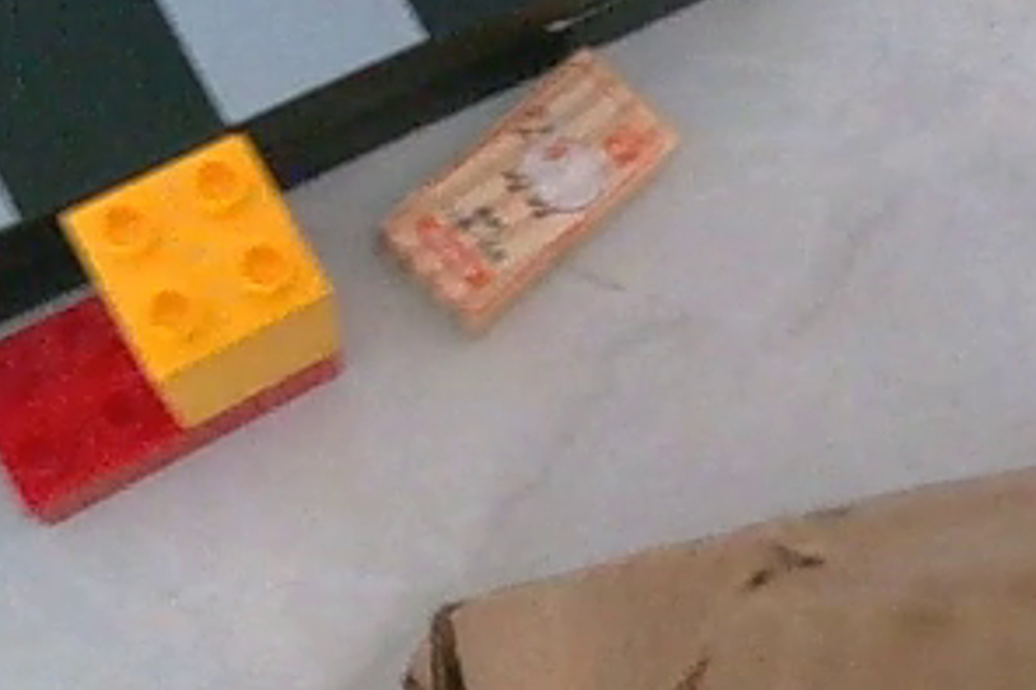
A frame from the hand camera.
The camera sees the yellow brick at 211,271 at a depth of two hundred twenty-two millimetres.
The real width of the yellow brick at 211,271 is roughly thirty-three millimetres.
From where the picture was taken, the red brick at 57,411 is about two hundred forty-nine millimetres away.
